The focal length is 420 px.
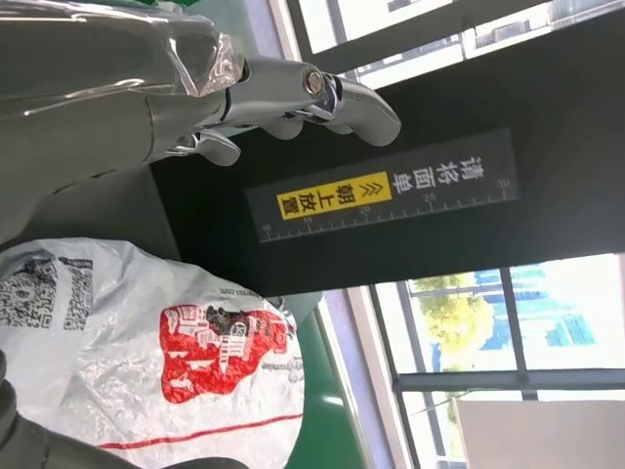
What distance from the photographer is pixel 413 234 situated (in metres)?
0.310

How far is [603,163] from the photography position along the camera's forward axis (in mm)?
259

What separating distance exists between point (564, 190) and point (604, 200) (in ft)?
0.072

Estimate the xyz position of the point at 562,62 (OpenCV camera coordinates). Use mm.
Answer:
(146, -101, 253)

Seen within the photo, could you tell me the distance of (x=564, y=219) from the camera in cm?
27.3

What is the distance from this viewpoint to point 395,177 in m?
0.304

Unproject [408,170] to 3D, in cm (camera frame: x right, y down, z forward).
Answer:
(6.7, -4.5, 30.0)

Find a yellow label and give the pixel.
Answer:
(334,200)

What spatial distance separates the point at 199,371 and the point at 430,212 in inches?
7.81

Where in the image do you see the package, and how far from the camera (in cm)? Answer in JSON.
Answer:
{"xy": [167, 362], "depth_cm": 27.6}

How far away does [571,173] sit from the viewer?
0.871 feet

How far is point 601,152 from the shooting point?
25.8 centimetres

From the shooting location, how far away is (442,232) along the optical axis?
0.303 m

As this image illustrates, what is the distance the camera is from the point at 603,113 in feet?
0.828
